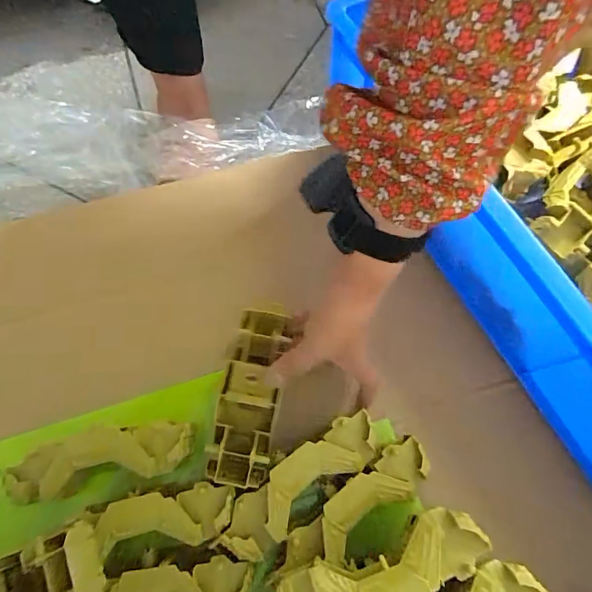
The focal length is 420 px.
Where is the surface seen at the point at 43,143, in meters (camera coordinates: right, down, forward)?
(-0.383, -0.232, 0.637)

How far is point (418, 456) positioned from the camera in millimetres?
377

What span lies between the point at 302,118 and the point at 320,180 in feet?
1.088

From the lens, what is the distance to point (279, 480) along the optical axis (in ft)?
1.181

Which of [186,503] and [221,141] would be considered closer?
[186,503]

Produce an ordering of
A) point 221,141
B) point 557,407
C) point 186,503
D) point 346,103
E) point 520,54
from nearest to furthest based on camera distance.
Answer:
1. point 520,54
2. point 346,103
3. point 186,503
4. point 557,407
5. point 221,141

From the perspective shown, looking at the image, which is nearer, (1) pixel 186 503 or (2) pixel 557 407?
(1) pixel 186 503

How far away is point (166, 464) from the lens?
370 mm

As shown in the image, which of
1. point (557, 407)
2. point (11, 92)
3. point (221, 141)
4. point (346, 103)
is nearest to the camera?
point (346, 103)

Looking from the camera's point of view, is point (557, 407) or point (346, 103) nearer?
point (346, 103)

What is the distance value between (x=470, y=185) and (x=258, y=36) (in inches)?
28.30

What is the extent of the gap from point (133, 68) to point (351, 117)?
639 millimetres

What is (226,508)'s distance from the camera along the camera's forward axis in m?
0.355

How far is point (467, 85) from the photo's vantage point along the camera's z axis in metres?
0.206

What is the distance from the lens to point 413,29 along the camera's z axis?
0.206 m

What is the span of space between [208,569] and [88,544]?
0.321 ft

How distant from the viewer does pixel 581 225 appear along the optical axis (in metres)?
0.399

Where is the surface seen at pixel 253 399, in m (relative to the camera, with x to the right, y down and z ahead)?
(-0.039, 0.096, 0.389)

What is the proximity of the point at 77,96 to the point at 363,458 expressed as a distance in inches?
28.13

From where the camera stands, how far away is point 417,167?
24.3cm

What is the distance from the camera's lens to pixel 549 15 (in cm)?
18.1

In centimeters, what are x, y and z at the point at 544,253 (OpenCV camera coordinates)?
(20.2, -3.4, 34.1)

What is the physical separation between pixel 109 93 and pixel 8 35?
25.5 centimetres
